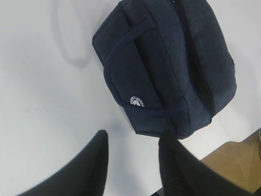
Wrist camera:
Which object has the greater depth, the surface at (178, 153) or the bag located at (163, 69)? the bag located at (163, 69)
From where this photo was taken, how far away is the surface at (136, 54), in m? about 0.30 m
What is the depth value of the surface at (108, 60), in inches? about 11 in
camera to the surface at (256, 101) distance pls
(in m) about 0.60 m
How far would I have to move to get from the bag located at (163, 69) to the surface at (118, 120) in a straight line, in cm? about 19 cm
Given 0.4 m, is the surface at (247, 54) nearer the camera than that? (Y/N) N
